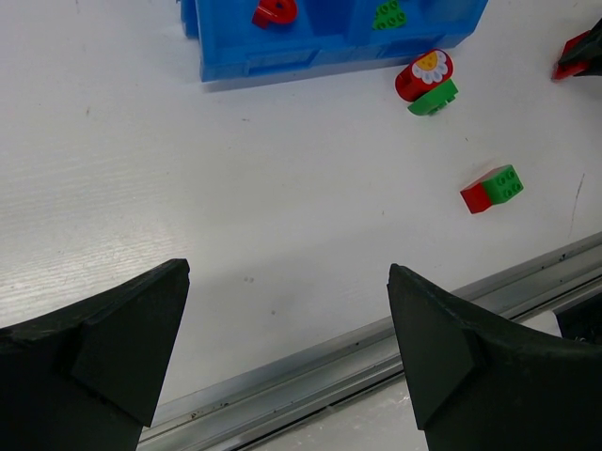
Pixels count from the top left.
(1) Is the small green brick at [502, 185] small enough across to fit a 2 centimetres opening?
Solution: no
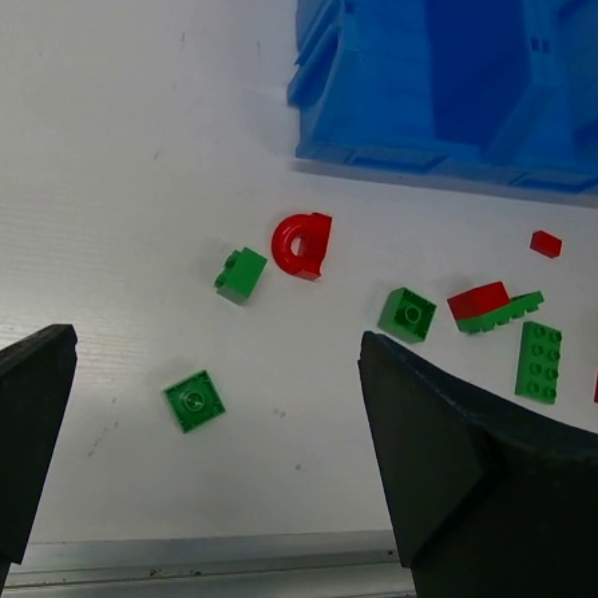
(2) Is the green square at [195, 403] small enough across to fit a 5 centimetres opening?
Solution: yes
